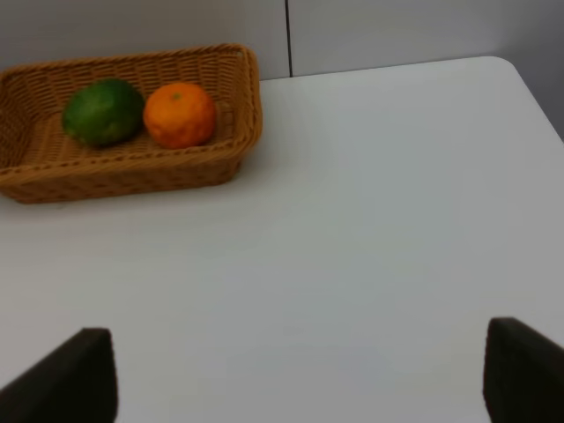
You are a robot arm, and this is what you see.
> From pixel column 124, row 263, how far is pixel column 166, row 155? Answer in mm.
107 millimetres
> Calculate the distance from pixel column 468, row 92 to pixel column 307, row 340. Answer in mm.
380 millimetres
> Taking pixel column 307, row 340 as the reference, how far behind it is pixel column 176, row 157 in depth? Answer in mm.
74 millimetres
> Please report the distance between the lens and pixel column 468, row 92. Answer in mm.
632 millimetres
